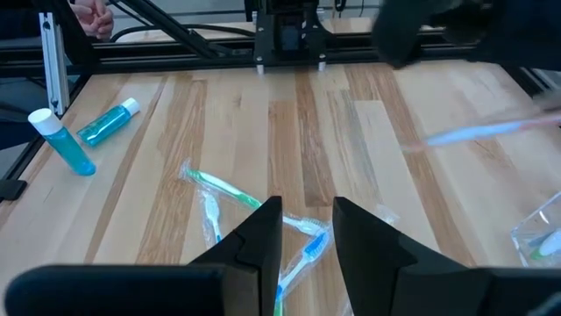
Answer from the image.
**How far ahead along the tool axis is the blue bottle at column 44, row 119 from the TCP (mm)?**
197 mm

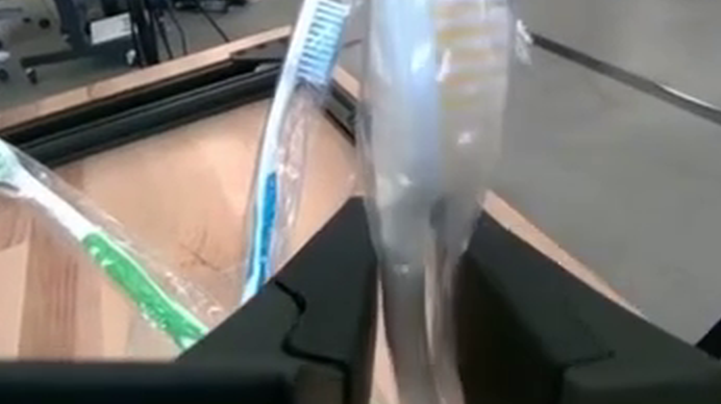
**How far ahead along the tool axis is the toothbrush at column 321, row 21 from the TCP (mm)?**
135 mm

